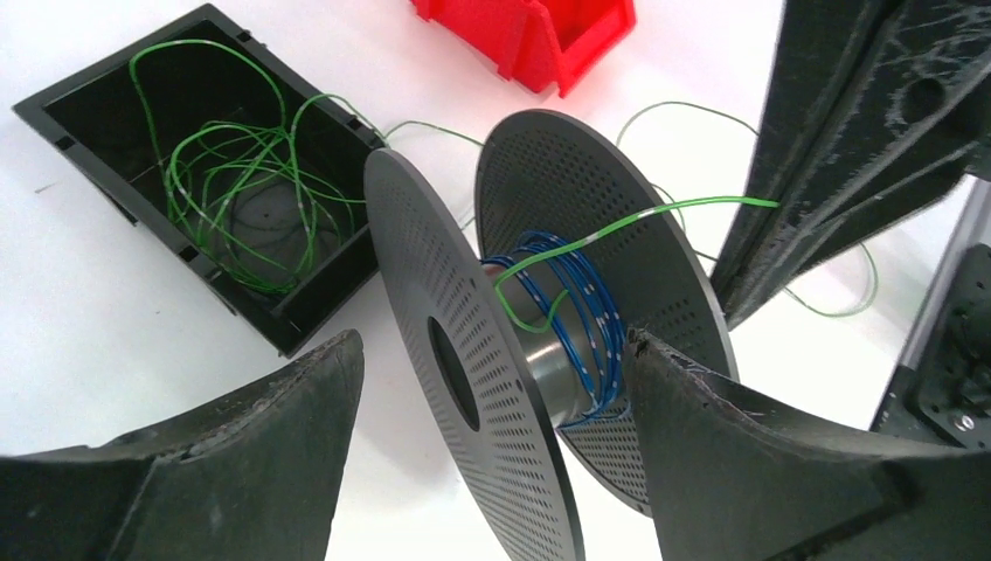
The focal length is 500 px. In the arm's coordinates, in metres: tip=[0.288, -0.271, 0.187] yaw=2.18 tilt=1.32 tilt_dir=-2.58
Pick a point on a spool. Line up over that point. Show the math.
Spool: at (559, 186)
Going straight down, the gripper lands at: (492, 341)
Gap right in the image ≈ 0.031 m
Gap up in the image ≈ 0.074 m
Image right, in the arm's axes = (cos(yaw), sin(yaw)) = (cos(2.18), sin(2.18)) = (-0.572, 0.820)
Image up, in the arm's axes = (-sin(yaw), cos(yaw)) = (-0.820, -0.572)
Move = gap right · image right + gap up · image up = 0.031 · (-0.572, 0.820) + 0.074 · (-0.820, -0.572) = (-0.078, -0.017) m
Goal = tip + move = (0.288, -0.271) + (-0.078, -0.017) = (0.210, -0.288) m
Distance to move = √((-0.078)² + (-0.017)²) = 0.080 m
Already lined up (within 0.02 m)? 0.080 ≥ 0.02, so no
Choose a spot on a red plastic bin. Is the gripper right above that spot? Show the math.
Red plastic bin: at (545, 37)
Going straight down, the gripper lands at: (492, 341)
Gap right in the image ≈ 0.059 m
Gap up in the image ≈ 0.271 m
Image right, in the arm's axes = (cos(yaw), sin(yaw)) = (cos(2.18), sin(2.18)) = (-0.572, 0.820)
Image up, in the arm's axes = (-sin(yaw), cos(yaw)) = (-0.820, -0.572)
Move = gap right · image right + gap up · image up = 0.059 · (-0.572, 0.820) + 0.271 · (-0.820, -0.572) = (-0.256, -0.107) m
Goal = tip + move = (0.288, -0.271) + (-0.256, -0.107) = (0.032, -0.378) m
Distance to move = √((-0.256)² + (-0.107)²) = 0.277 m
Lined up (within 0.02 m)? 0.277 ≥ 0.02, so no
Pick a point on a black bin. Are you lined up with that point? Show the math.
Black bin: at (201, 87)
Going straight down, the gripper lands at: (492, 341)
Gap right in the image ≈ -0.168 m
Gap up in the image ≈ 0.205 m
Image right, in the arm's axes = (cos(yaw), sin(yaw)) = (cos(2.18), sin(2.18)) = (-0.572, 0.820)
Image up, in the arm's axes = (-sin(yaw), cos(yaw)) = (-0.820, -0.572)
Move = gap right · image right + gap up · image up = -0.168 · (-0.572, 0.820) + 0.205 · (-0.820, -0.572) = (-0.072, -0.255) m
Goal = tip + move = (0.288, -0.271) + (-0.072, -0.255) = (0.216, -0.526) m
Distance to move = √((-0.072)² + (-0.255)²) = 0.265 m
Lined up (within 0.02 m)? 0.265 ≥ 0.02, so no
